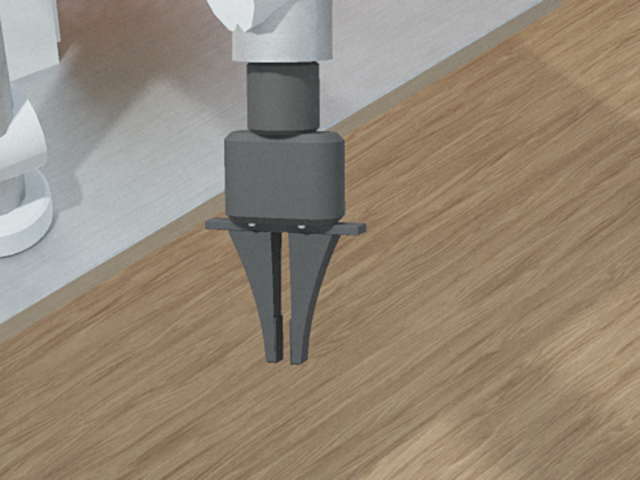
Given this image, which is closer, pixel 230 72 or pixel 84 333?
pixel 230 72

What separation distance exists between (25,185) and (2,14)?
201 millimetres

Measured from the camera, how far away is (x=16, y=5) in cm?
176.9

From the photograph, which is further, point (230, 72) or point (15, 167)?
point (230, 72)

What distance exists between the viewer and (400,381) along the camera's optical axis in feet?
8.42

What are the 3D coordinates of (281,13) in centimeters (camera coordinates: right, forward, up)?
(-2.4, 107.3, 14.0)

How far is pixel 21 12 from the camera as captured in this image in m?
1.78

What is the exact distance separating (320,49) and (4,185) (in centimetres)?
61.8

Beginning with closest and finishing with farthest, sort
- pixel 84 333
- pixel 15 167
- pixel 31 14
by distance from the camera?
pixel 15 167 < pixel 31 14 < pixel 84 333

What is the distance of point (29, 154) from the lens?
1604 mm

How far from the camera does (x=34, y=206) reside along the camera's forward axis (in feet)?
5.45

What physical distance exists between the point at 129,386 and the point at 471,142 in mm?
749

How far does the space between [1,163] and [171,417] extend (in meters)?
0.98

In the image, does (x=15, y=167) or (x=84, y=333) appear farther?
(x=84, y=333)

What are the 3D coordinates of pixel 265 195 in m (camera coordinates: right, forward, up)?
(-0.035, 1.105, 0.028)

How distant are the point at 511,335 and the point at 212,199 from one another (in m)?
1.00

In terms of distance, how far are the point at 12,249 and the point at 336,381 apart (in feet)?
3.22

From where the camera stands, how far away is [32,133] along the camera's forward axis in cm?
159.7

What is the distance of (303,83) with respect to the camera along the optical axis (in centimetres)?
109.1

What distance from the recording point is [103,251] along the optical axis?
166.9 centimetres

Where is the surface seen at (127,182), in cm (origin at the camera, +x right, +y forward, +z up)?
(-19.2, 173.3, 5.7)

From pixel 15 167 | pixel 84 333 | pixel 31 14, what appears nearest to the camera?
pixel 15 167

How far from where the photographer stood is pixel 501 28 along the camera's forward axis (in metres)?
1.92
